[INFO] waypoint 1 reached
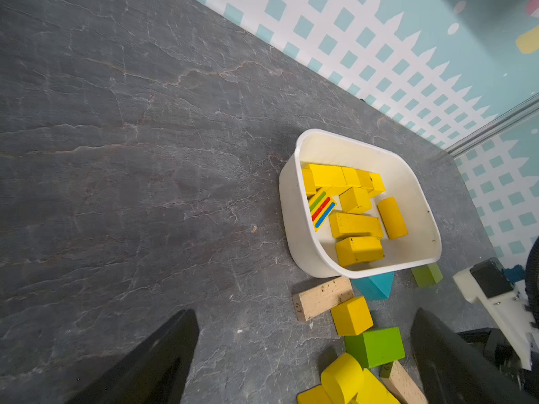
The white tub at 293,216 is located 14.5 cm from the end effector's fingertips.
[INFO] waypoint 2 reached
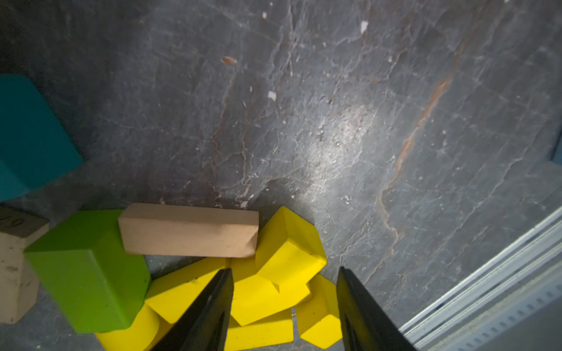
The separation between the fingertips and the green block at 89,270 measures 9.4 cm.
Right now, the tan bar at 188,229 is 5.7 cm from the gripper tips.
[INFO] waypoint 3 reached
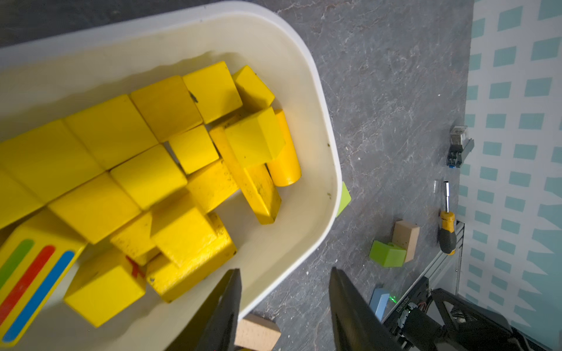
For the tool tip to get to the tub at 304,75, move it 1.4 cm to the right, 8.2 cm up and 8.0 cm forward.
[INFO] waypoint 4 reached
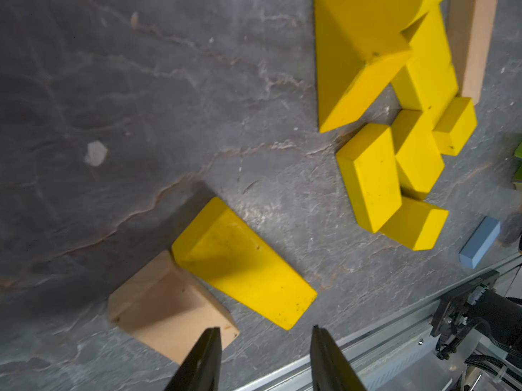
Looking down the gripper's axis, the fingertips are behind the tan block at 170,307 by 0.9 cm.
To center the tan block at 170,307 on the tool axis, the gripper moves 3.9 cm to the left and 0.8 cm up.
